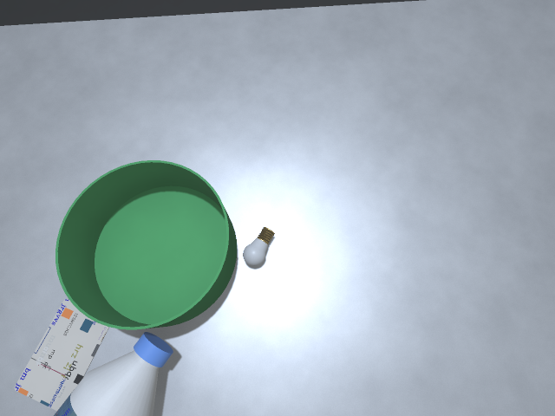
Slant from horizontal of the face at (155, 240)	0°
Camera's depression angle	72°
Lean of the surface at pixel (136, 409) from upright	33°
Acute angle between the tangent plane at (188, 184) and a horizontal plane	89°
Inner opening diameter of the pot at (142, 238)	5.6 inches
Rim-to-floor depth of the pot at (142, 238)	2.3 inches
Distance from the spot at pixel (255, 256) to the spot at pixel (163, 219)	4.3 inches
